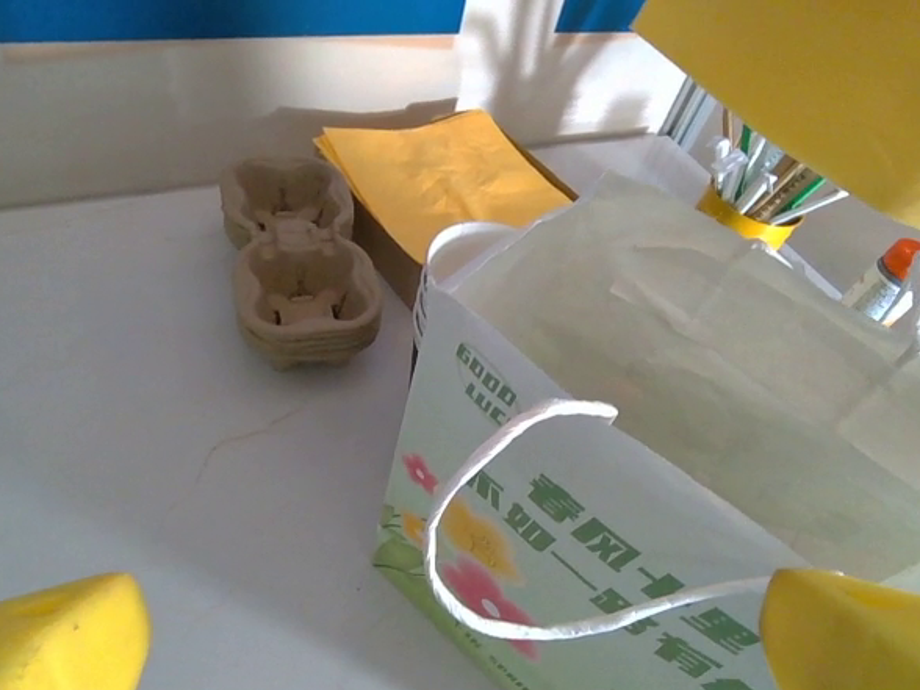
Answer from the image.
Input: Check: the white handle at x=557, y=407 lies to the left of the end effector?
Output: No
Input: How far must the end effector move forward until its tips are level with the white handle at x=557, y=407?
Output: Roughly 70 mm
